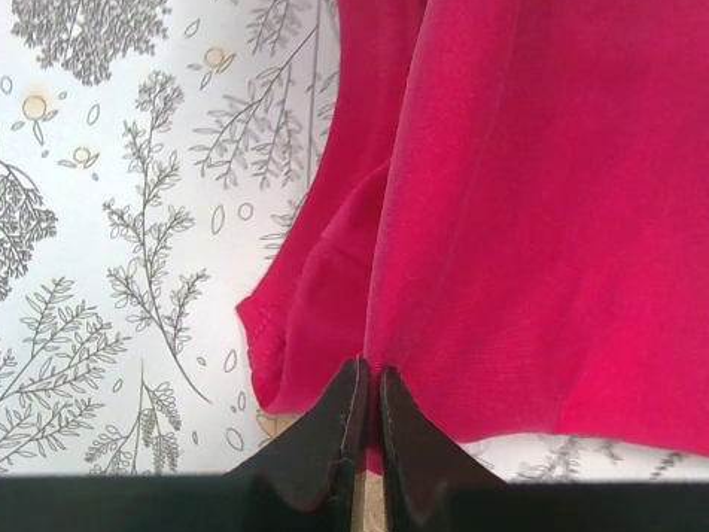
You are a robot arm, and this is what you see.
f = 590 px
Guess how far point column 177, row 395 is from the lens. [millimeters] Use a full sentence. The z-distance from the camera to point column 177, row 395 is 228 millimeters.
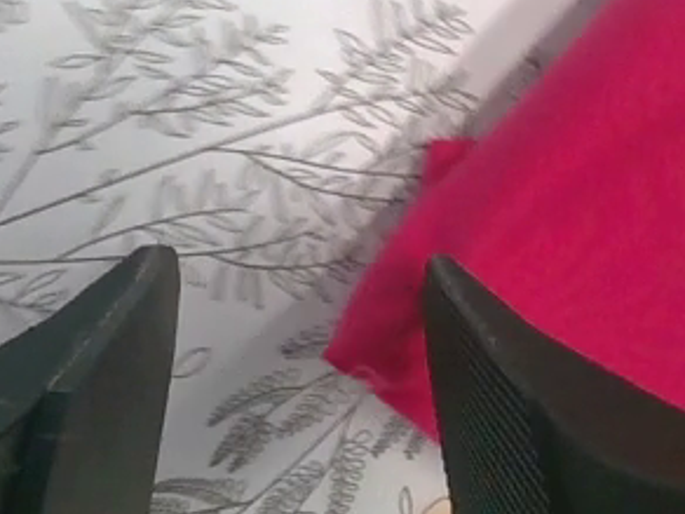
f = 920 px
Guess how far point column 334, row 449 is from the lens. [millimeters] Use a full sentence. The z-distance from the camera to point column 334, row 449 is 182 millimeters.
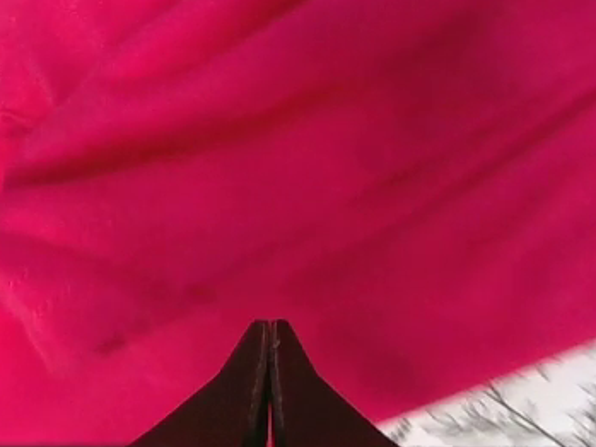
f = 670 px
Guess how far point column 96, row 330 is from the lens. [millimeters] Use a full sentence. The z-distance from the camera to point column 96, row 330 is 132 millimeters.
